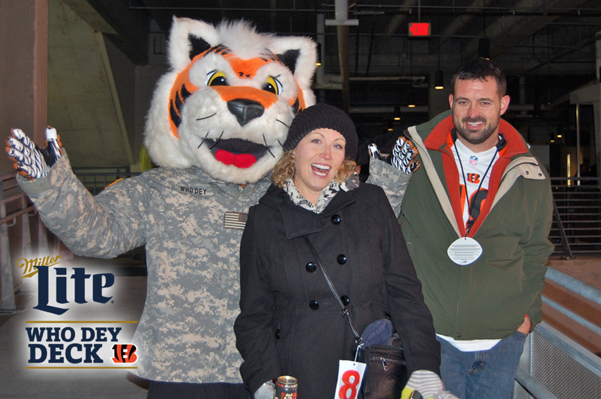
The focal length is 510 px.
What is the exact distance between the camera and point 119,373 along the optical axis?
12.4 ft

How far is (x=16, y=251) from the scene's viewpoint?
5234 millimetres

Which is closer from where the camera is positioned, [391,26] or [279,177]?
[279,177]

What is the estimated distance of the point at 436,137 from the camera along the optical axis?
2154 millimetres

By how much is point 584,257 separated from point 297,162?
7.37m

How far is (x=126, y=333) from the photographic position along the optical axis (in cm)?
433

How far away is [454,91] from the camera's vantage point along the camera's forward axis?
7.04ft

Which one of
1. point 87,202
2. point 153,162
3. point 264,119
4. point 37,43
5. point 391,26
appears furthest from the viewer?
point 391,26

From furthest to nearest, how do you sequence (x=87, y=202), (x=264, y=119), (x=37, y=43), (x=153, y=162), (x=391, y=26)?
(x=391, y=26), (x=37, y=43), (x=153, y=162), (x=264, y=119), (x=87, y=202)

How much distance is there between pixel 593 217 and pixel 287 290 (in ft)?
40.9

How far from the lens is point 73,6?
9.29 metres

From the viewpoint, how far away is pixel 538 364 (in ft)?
7.02

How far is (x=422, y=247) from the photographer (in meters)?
2.12

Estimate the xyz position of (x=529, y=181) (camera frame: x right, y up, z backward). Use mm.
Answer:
(944, 75, -2098)

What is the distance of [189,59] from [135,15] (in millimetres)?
11552

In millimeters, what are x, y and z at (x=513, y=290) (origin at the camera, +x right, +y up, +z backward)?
(868, -373, -2074)

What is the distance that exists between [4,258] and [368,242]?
4.23m

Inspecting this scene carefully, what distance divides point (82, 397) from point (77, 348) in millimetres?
671

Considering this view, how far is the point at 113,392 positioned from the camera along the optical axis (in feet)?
11.3

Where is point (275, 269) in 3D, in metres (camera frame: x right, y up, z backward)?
(-0.08, -0.23, -1.64)

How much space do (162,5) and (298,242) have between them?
1091cm

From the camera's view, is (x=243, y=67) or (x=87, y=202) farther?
(x=243, y=67)

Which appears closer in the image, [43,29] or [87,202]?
[87,202]
